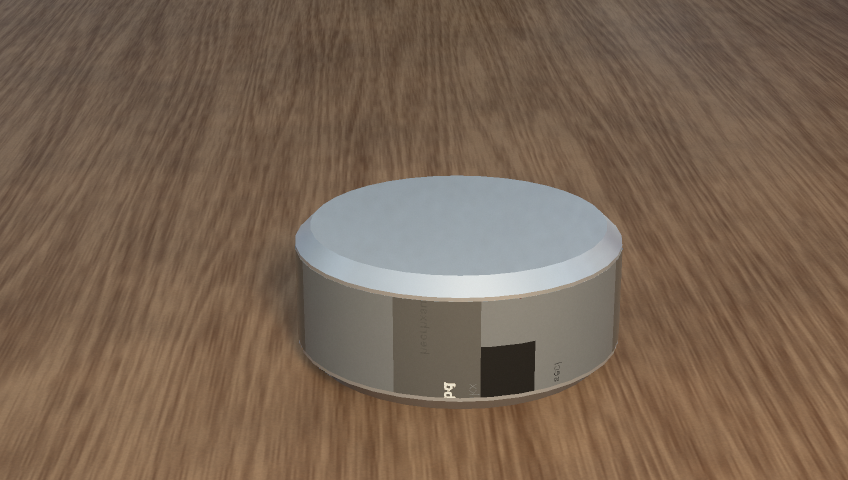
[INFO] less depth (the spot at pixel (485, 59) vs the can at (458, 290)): can at (458, 290)
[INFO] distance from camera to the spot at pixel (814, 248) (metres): 0.470
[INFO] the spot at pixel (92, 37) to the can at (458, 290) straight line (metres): 0.452
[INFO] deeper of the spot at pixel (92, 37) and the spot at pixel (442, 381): spot at pixel (92, 37)
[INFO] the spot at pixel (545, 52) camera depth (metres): 0.720
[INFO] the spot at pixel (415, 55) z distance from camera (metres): 0.715
